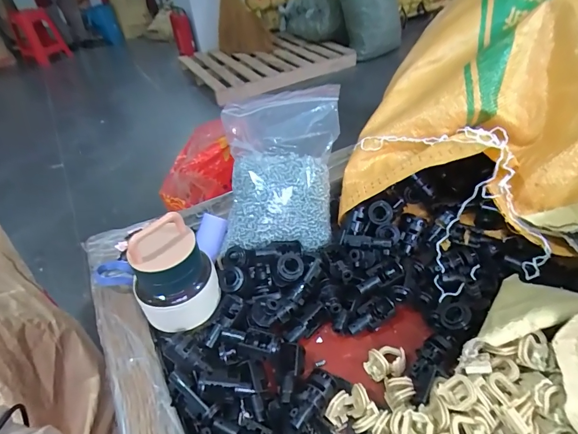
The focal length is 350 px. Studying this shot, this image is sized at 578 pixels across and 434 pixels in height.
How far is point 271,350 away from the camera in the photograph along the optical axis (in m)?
0.31

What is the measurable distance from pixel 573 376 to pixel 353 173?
285 millimetres

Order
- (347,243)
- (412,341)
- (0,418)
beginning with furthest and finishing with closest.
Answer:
(347,243)
(412,341)
(0,418)

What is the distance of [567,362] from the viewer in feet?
0.86

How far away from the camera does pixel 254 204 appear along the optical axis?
1.295 ft

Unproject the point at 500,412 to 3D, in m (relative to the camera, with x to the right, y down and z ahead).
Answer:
(0.157, 0.145, 0.261)

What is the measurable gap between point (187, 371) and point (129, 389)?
0.183 ft

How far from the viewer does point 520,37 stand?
0.37m

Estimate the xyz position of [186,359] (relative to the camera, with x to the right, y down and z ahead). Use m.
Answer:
(-0.093, 0.129, 0.320)

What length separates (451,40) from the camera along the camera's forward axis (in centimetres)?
44.4

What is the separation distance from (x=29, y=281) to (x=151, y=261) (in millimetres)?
676

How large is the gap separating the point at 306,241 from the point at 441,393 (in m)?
0.20

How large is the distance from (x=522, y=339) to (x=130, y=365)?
340mm

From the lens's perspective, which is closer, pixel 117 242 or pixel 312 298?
pixel 312 298

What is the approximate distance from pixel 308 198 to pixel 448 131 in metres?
0.17

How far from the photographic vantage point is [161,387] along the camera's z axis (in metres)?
0.32

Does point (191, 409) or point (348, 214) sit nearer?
point (191, 409)

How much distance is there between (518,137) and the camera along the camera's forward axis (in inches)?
15.17

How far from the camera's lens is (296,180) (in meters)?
0.40

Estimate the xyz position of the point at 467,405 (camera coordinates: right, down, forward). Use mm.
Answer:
(131, 138, 259)

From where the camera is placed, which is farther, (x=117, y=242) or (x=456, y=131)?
(x=117, y=242)

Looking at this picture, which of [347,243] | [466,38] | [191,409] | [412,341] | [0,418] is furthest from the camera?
[466,38]

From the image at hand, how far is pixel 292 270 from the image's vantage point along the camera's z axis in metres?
0.37
